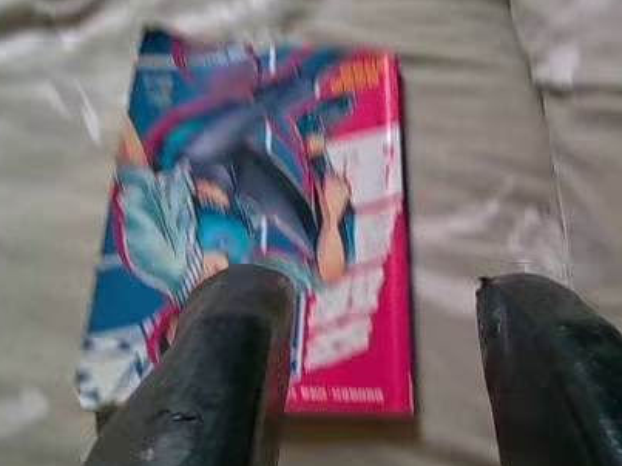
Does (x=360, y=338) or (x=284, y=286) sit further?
(x=360, y=338)

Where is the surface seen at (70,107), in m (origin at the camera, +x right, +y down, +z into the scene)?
(-0.134, -0.070, 0.356)

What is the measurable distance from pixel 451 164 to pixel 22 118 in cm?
23.7

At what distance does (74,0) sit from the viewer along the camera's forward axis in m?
0.39

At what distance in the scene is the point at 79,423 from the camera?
0.908 feet

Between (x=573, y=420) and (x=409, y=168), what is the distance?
285 mm

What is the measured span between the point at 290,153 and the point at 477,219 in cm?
10.5

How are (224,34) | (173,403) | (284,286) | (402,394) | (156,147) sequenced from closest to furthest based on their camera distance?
(173,403) → (284,286) → (402,394) → (156,147) → (224,34)

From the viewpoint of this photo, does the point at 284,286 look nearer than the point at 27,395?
Yes

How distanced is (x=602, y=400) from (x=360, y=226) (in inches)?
10.10

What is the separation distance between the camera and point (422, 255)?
31.6 centimetres

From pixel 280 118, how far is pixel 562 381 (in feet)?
0.96

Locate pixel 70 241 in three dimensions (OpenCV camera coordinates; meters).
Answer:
(-0.120, 0.005, 0.317)

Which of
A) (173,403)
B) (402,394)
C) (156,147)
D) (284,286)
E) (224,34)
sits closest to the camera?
(173,403)

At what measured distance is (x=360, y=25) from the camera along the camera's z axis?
38.8cm

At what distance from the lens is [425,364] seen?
0.29 m

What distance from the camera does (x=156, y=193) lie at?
0.31 meters

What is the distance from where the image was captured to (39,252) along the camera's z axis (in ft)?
1.03

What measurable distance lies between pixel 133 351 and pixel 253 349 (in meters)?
0.22

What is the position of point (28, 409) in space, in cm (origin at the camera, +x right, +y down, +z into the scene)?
(-12.5, 7.9, 27.9)

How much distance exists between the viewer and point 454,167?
33.9 centimetres

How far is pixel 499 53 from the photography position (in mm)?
371

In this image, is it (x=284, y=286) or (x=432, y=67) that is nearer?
(x=284, y=286)
